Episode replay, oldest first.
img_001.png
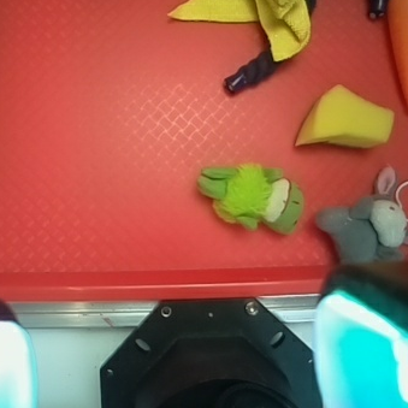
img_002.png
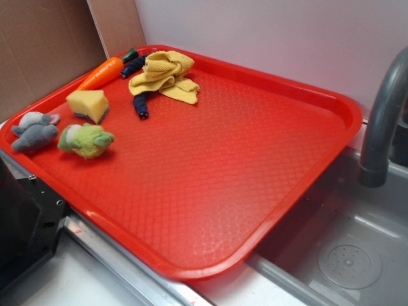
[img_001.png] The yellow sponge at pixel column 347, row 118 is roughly 4 centimetres across.
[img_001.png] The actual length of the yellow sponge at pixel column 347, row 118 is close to 6 centimetres.
